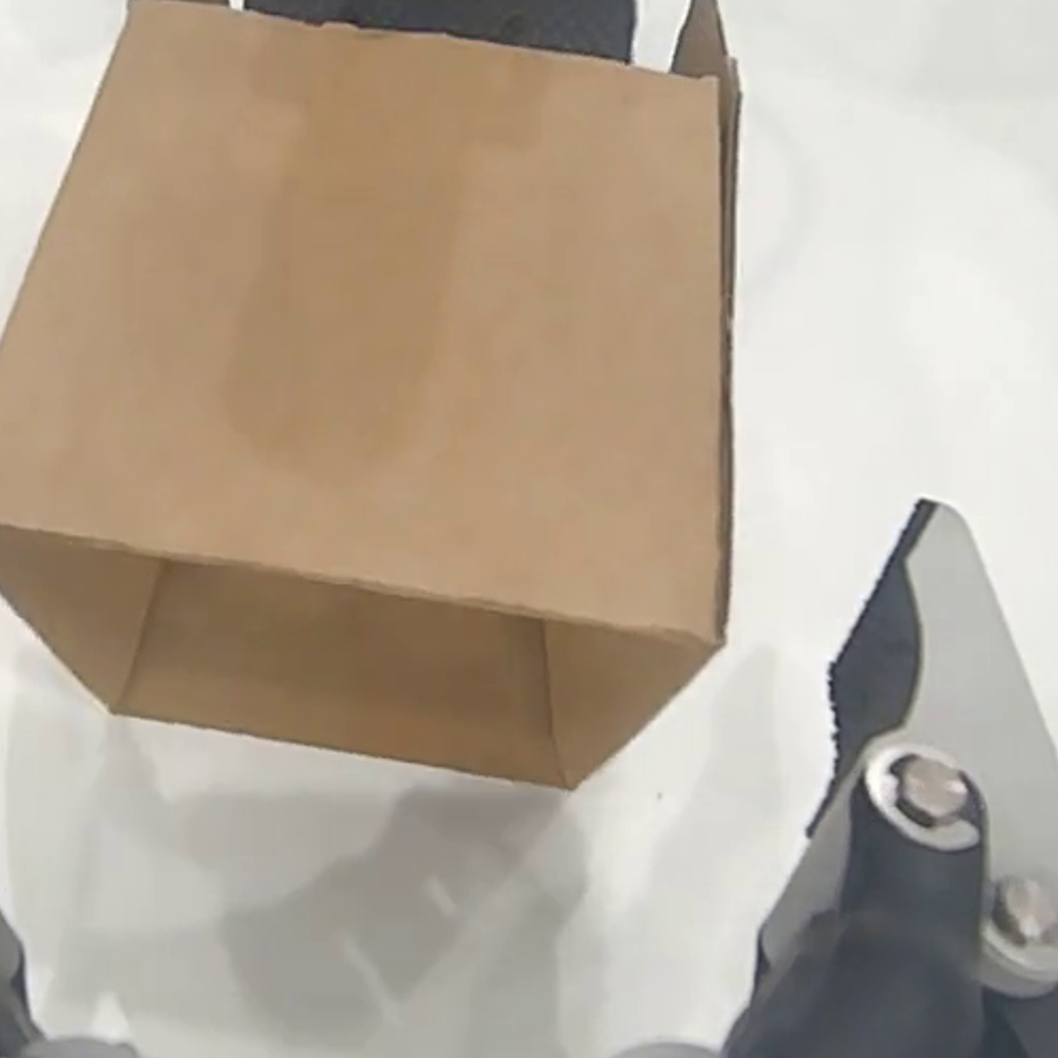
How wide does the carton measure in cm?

8.2 cm.

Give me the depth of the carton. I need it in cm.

11.5 cm.

